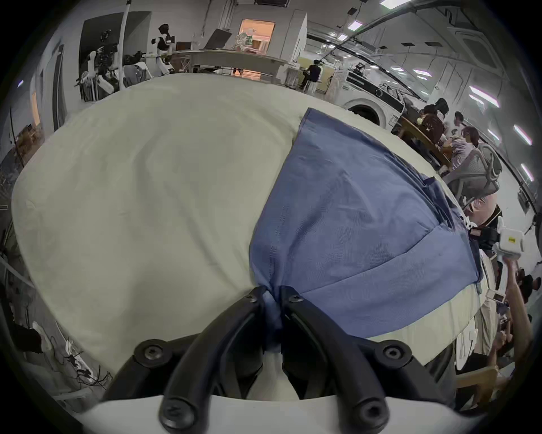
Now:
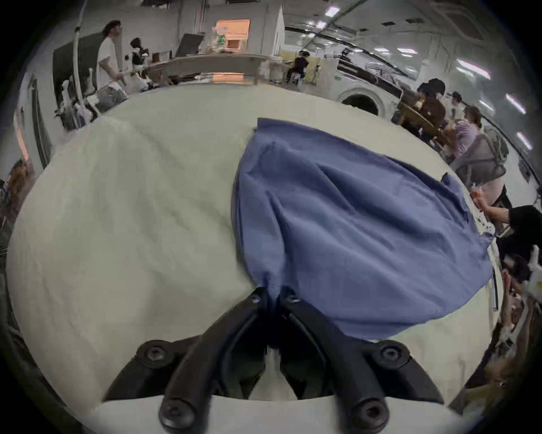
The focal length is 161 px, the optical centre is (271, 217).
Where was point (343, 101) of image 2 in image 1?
[348, 109]
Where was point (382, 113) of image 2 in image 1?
[383, 124]
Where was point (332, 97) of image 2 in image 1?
[338, 104]
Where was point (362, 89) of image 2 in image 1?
[367, 101]
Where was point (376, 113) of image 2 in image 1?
[378, 123]
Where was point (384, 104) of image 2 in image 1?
[386, 117]
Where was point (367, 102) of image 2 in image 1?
[370, 113]
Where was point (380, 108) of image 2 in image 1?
[381, 120]
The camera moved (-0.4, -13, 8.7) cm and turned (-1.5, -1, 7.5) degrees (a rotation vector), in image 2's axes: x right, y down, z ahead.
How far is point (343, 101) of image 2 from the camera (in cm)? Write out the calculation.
Match in image 1: (348, 109)
Lens distortion: too large to triangulate
Depth by eye: about 90.0 cm
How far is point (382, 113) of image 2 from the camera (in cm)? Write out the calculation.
Match in image 1: (383, 124)
Lens distortion: too large to triangulate
Depth by eye: about 88.9 cm
